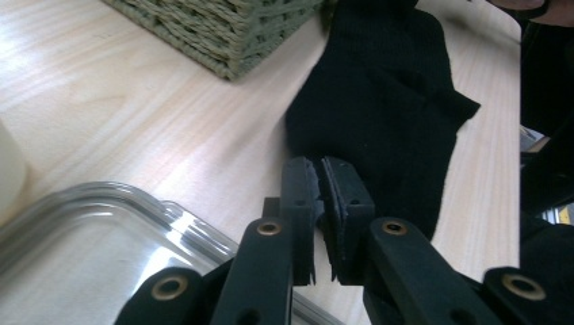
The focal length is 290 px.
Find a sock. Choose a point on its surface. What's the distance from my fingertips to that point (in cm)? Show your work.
Where the fingertips would meet: pixel (312, 182), depth ≈ 11.4 cm
Sock: pixel (379, 111), depth ≈ 19.6 cm
Ahead = object depth − fingertip depth = 19.6 − 11.4 = 8.2 cm
Right of the fingertips ≈ 5.2 cm
Down from the fingertips ≈ -4.2 cm
Straight-line distance = √(ahead² + right² + down²) = √(8.2² + 5.2² + (-4.2)²) = 10.6 cm
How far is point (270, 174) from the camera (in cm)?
15.5
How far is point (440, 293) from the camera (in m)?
0.052
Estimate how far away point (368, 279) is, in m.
0.074
